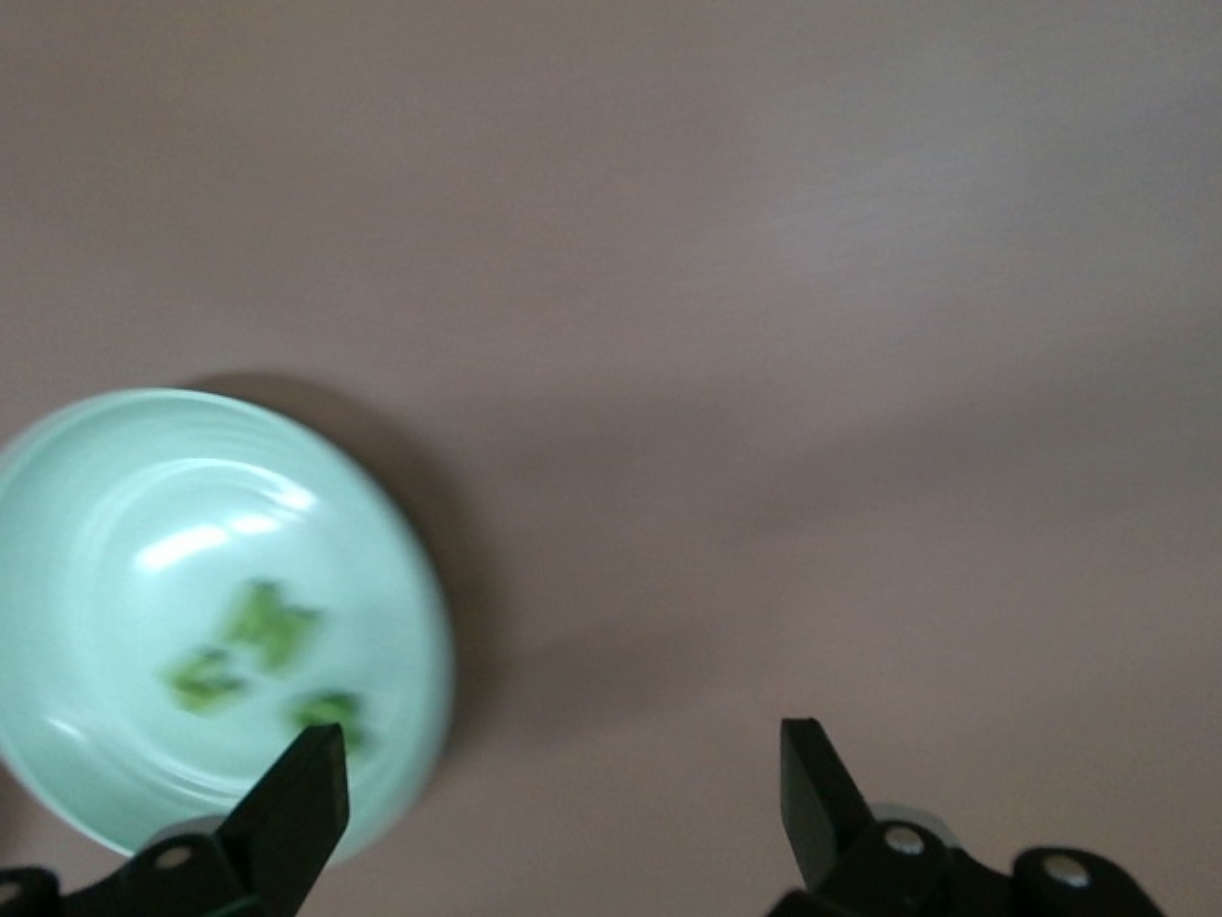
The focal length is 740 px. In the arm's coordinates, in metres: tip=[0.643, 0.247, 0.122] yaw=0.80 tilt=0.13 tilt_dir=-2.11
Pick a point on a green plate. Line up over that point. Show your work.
Green plate: at (79, 449)
Going straight down, the gripper lands at: (627, 566)
Error right in the picture ≈ -0.211 m
Error up in the picture ≈ 0.050 m
Picture right, in the arm's axes = (cos(yaw), sin(yaw)) = (cos(0.80), sin(0.80)) = (0.697, 0.717)
Picture up, in the arm's axes = (-sin(yaw), cos(yaw)) = (-0.717, 0.697)
Move = error right × picture right + error up × picture up = -0.211 × (0.697, 0.717) + 0.050 × (-0.717, 0.697) = (-0.183, -0.116) m
New position = tip + move = (0.643, 0.247) + (-0.183, -0.116) = (0.460, 0.131) m
Distance to move = √((-0.183)² + (-0.116)²) = 0.217 m
Lined up to begin with (within 0.02 m)? 0.217 ≥ 0.02, so no
